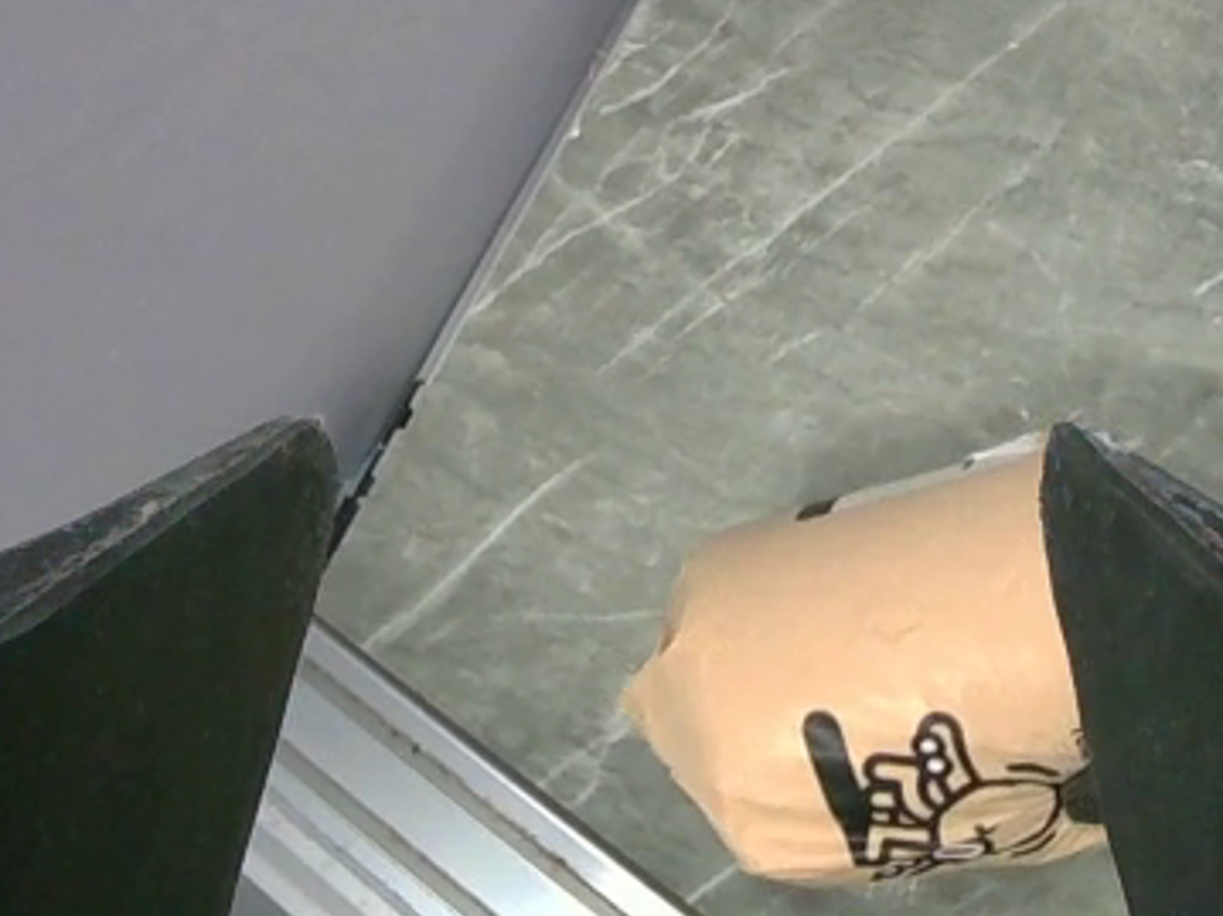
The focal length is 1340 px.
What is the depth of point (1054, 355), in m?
0.42
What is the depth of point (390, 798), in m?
0.46
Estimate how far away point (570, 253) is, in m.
0.47
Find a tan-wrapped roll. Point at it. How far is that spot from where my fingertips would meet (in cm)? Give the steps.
Where the fingertips would meet: at (746, 456), depth ≈ 14.9 cm
Tan-wrapped roll: at (856, 686), depth ≈ 32.0 cm
Ahead = object depth - fingertip depth = 32.0 - 14.9 = 17.1 cm
Right of the fingertips ≈ 2.8 cm
Down from the fingertips ≈ 7.7 cm
Distance = √(ahead² + right² + down²) = √(17.1² + 2.8² + 7.7²) = 19.0 cm
